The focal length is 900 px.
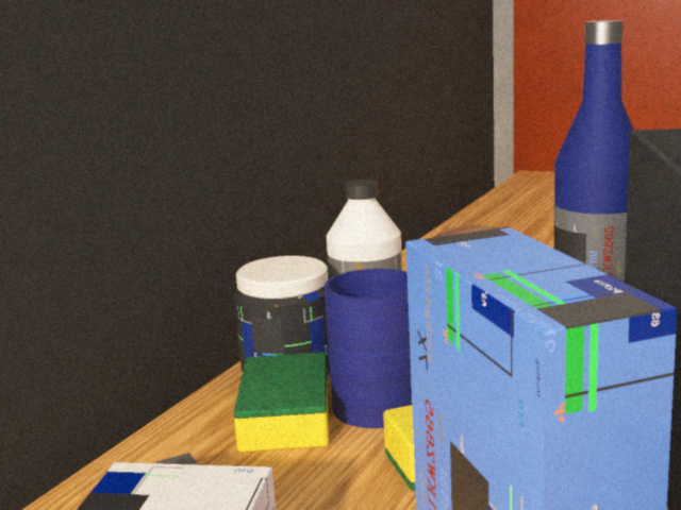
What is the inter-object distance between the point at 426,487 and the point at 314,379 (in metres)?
0.226

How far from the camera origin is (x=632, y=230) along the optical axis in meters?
0.689

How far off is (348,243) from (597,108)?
247 mm

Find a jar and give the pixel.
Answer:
(281, 307)

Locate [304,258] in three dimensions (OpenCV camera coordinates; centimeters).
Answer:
(-3.3, 0.3, 83.5)

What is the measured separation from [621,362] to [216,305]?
0.599 meters

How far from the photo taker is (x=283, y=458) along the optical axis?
67.9 cm

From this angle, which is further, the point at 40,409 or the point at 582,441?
the point at 40,409

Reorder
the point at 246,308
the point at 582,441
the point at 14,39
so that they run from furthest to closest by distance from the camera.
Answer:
1. the point at 246,308
2. the point at 14,39
3. the point at 582,441

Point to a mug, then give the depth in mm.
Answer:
[368, 344], 695 mm

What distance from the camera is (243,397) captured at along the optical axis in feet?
2.310

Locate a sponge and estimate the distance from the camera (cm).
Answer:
(283, 403), 69.1 cm

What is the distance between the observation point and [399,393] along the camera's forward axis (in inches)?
27.96

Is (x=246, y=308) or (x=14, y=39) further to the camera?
(x=246, y=308)

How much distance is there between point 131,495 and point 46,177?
289 millimetres

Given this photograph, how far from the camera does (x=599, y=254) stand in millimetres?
737

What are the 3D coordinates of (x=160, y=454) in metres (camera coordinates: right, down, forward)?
(-0.138, 0.153, 0.697)

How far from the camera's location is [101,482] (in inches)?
21.06

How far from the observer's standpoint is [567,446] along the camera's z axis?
1.221 feet

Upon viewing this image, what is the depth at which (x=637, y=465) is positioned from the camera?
387 millimetres
